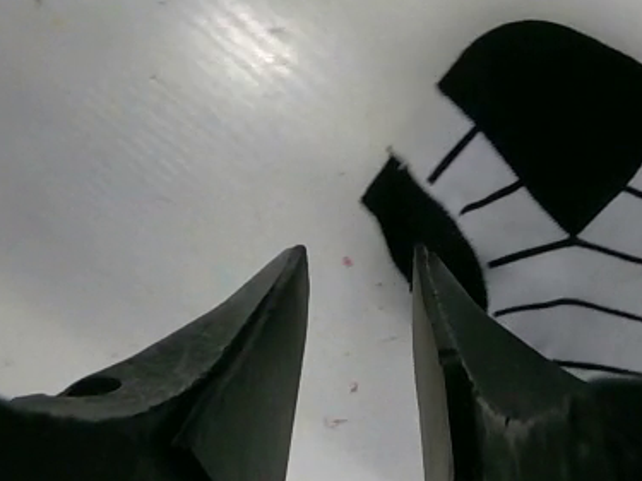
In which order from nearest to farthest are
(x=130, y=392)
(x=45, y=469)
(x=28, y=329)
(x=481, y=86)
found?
(x=45, y=469) < (x=130, y=392) < (x=481, y=86) < (x=28, y=329)

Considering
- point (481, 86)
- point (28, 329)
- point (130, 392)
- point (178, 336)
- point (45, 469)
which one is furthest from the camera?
point (28, 329)

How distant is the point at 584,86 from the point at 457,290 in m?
0.076

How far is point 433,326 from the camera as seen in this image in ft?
0.331

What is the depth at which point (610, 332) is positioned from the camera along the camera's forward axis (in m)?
0.187

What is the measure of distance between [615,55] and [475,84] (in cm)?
3.5

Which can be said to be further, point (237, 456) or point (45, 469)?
point (237, 456)

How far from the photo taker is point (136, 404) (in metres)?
0.071

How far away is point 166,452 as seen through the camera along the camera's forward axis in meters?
0.058

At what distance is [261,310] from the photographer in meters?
0.107

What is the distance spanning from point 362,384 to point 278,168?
7.2cm

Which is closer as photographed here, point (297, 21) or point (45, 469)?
point (45, 469)

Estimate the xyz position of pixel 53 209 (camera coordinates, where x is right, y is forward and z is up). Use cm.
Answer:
(-7.8, 20.4, 0.9)

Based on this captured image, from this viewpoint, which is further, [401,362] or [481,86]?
[401,362]

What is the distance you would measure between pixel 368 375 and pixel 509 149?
8.1cm

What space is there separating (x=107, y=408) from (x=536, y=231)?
0.137 m

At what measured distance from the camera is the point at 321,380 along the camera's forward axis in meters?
0.211

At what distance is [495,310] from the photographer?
0.191 m

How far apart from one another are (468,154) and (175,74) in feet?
0.264

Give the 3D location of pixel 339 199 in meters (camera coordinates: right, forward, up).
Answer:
(0.005, 0.185, 0.011)

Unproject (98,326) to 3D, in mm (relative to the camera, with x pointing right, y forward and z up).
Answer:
(-68, 218, -26)

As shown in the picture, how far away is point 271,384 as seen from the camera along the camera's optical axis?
0.104 meters

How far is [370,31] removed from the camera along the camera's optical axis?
6.51 inches
